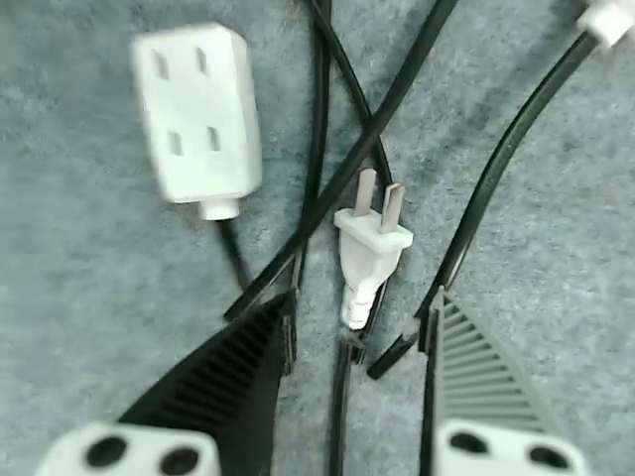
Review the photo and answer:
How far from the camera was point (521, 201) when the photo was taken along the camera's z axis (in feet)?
0.445

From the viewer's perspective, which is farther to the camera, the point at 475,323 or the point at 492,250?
the point at 492,250

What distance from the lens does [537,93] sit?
0.121 m

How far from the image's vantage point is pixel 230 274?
0.146 meters

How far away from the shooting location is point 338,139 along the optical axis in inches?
5.44

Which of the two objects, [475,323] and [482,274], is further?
[482,274]

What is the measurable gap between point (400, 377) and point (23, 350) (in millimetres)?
132

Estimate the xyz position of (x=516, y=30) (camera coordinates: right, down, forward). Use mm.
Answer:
(58, -57, 127)

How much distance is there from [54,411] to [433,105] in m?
0.168

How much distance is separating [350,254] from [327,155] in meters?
0.032

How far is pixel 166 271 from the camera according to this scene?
0.495ft

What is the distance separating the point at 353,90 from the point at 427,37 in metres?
0.024

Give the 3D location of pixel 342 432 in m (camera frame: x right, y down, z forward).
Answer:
(0.011, 0.068, 0.155)

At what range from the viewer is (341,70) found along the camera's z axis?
0.129 m

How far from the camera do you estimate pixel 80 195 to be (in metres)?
0.145

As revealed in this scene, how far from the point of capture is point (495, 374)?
3.58 inches

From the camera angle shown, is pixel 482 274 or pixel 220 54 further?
pixel 482 274

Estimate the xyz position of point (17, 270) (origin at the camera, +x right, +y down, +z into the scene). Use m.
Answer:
(-0.098, 0.012, 0.153)

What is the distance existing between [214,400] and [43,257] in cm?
9.7

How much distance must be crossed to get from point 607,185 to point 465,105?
48mm

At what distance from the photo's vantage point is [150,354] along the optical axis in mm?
155
